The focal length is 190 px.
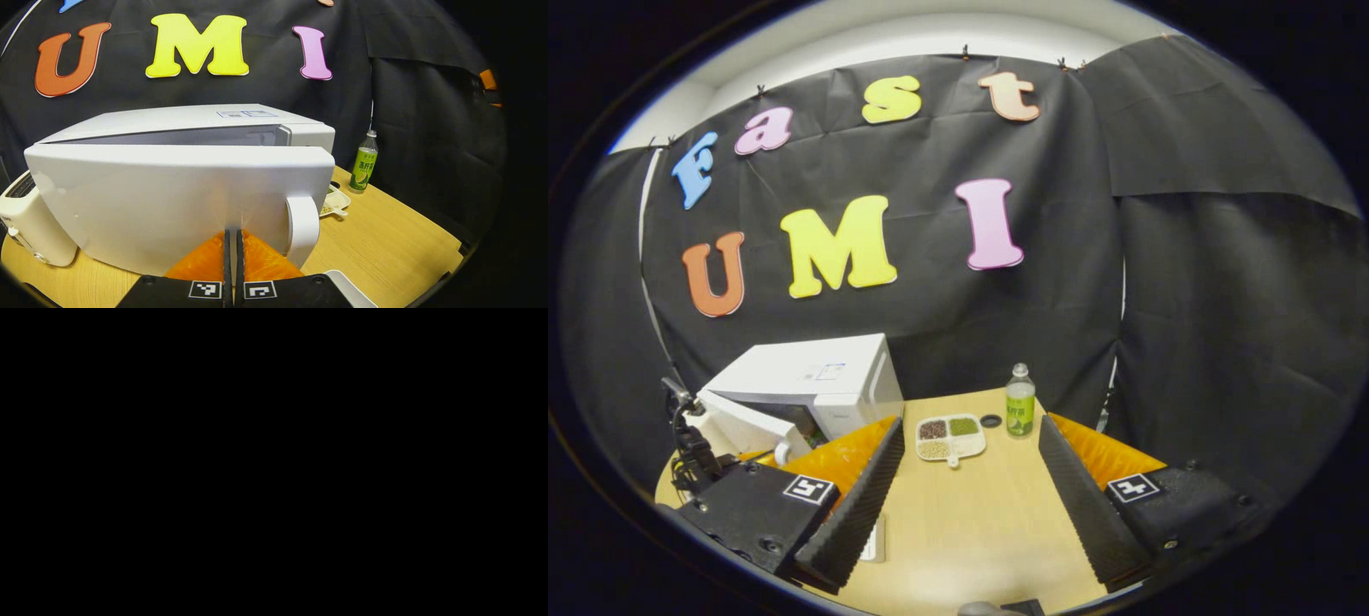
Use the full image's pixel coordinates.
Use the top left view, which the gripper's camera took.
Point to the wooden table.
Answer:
(390,238)

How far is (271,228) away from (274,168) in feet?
0.212

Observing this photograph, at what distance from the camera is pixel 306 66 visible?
2.271ft

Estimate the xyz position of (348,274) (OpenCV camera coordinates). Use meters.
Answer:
(0.152, 0.246, 0.253)

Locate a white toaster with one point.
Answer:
[29,221]

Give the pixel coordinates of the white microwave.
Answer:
(194,119)

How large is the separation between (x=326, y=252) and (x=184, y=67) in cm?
69.8

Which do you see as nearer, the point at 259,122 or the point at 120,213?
the point at 120,213

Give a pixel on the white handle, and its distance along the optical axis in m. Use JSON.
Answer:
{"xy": [303, 226], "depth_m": 0.125}

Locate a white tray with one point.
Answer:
(350, 297)

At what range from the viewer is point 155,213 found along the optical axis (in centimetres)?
11.8

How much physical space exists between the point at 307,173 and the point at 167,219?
0.389ft

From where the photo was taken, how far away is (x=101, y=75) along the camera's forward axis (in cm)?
33.1

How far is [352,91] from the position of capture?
2.763 ft

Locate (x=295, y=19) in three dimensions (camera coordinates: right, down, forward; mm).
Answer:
(135, -666, 613)

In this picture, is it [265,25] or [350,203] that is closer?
[350,203]

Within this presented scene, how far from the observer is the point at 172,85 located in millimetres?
491

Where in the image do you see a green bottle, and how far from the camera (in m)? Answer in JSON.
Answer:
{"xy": [363, 166], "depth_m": 0.499}

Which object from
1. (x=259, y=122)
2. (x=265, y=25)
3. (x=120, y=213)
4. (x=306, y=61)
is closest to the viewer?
(x=120, y=213)

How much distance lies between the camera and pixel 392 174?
0.887m

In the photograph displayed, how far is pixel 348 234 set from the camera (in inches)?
14.35

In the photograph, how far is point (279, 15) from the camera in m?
0.583

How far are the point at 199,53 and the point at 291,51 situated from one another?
0.367 m
